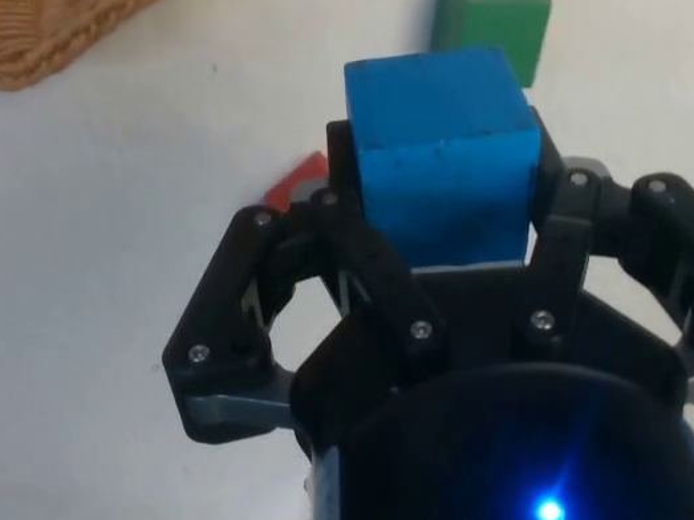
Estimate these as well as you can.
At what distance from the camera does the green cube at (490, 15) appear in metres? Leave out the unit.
0.428
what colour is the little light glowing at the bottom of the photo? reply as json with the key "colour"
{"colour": "blue"}
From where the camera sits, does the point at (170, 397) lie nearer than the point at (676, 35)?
Nope.
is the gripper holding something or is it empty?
holding something
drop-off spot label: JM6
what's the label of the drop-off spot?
JM6
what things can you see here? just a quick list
blue block, green block, red object, woven basket, black gripper
